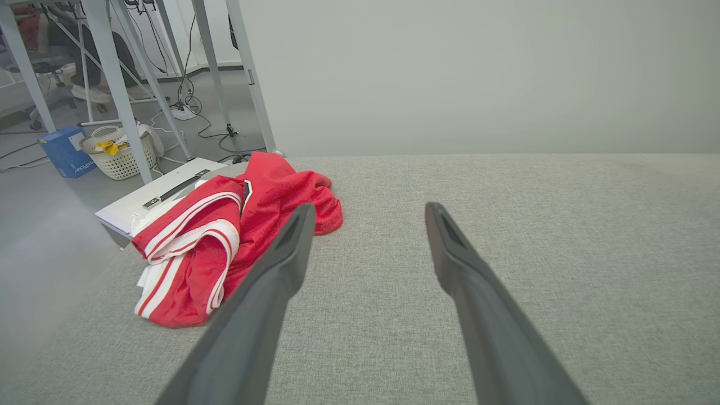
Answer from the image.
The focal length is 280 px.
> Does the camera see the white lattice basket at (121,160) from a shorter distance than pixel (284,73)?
No.
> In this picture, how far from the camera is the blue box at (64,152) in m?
1.037
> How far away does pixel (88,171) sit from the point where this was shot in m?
1.137
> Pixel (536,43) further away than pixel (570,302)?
Yes.
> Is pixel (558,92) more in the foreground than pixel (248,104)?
Yes.
